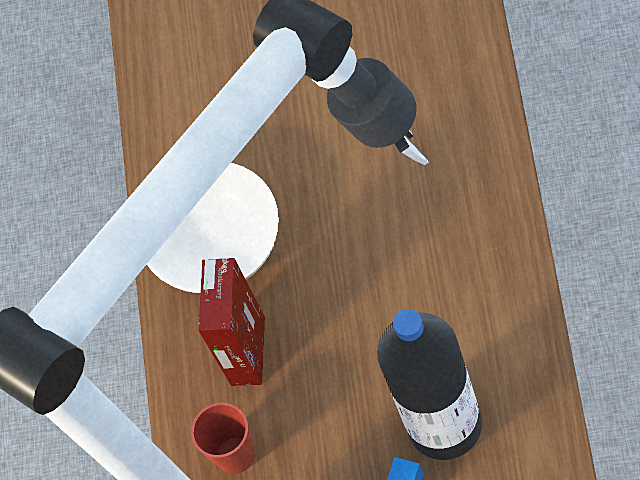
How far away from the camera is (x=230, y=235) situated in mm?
2697

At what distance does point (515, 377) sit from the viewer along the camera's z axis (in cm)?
255.6

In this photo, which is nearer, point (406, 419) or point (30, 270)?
point (406, 419)

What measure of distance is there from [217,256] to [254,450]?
260 mm

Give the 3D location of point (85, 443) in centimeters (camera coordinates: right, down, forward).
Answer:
(-21.3, 18.4, 197.8)

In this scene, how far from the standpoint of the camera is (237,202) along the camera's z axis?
270.6 centimetres

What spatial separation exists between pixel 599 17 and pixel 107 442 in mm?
1990

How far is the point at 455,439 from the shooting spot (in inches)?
97.56

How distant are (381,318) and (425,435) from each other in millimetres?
208

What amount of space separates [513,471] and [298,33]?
69.3 centimetres

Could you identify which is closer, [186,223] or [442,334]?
[442,334]

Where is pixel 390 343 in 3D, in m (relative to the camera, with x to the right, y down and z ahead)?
(0.075, 0.110, 2.309)

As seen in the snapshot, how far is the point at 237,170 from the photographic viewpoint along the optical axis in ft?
8.80

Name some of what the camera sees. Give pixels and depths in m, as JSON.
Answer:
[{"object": "cup", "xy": [224, 437], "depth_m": 2.576}, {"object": "bottle", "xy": [430, 384], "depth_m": 2.319}]

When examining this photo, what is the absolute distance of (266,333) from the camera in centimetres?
263.7

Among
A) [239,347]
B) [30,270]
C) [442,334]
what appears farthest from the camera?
[30,270]

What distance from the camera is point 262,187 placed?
2668mm

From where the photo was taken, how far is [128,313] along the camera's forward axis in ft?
12.12
